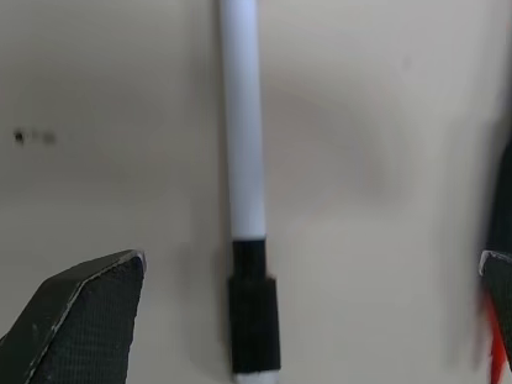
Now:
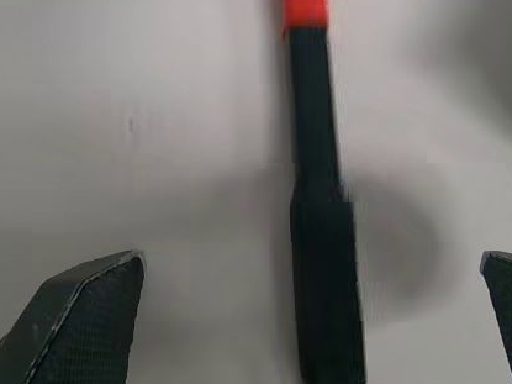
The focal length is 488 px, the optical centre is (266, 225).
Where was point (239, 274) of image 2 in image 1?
[461, 186]
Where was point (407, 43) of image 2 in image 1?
out of view
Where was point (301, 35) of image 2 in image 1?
out of view
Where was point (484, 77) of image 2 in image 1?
out of view
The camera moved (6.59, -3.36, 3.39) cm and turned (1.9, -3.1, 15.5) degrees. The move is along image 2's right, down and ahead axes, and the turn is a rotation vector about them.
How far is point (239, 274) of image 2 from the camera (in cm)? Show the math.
Same point in image 1: (461, 186)
Lens distortion: small
Without the rotation = (461, 186) rotated by (-1.9, 3.1, -15.5) degrees = (475, 146)
Disparity in x = 475 - 239 = 236 px
Pixels from centre = 475 - 266 = 209 px
Depth = (focal length * move right - pixels from centre * move ahead) / disparity = (488 * 6.59 - 209 * 3.39) / 236 = (3215.92 - 708.51) / 236 = 2507.41 / 236 = 10.6 cm
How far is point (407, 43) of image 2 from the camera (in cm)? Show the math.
Same point in image 1: out of view, so can't triangulate
Depth by eye: about 11.2 cm
